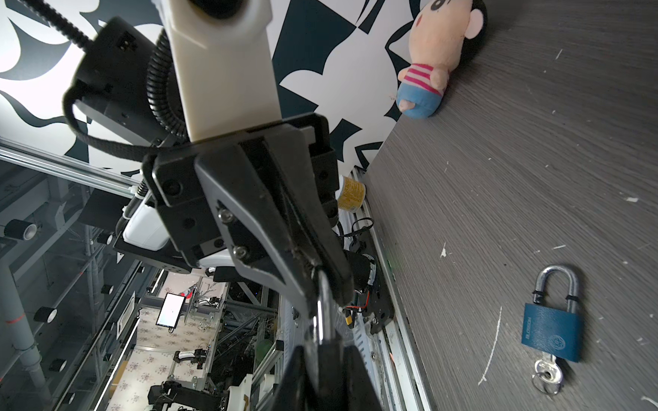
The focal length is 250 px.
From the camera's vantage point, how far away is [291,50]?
540mm

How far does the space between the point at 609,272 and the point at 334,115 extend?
542mm

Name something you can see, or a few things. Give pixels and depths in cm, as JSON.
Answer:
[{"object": "small dark padlock", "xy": [328, 362], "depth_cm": 7.0}, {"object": "blue padlock", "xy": [550, 333], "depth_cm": 20.8}, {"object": "slim silver key", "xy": [321, 305], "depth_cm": 7.7}]

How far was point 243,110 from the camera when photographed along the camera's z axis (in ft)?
0.414

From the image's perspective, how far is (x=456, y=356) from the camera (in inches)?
11.27

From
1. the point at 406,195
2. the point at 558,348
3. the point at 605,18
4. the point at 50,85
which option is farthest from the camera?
the point at 50,85

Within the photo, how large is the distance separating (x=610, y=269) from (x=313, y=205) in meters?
0.252

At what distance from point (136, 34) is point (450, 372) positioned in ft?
1.322

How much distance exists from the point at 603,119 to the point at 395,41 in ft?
1.377

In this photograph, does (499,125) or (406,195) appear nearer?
(499,125)

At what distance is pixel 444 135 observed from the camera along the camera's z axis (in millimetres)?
419

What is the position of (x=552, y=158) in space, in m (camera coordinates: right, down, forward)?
(0.228, -0.045, 0.262)

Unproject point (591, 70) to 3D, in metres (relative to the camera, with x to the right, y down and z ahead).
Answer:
(0.258, -0.125, 0.257)

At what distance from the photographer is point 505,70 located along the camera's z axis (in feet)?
1.141

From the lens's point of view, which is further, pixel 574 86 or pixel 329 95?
pixel 329 95

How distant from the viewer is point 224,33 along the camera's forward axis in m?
0.095

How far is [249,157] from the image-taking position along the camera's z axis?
121 millimetres

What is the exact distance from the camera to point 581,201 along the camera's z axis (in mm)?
229
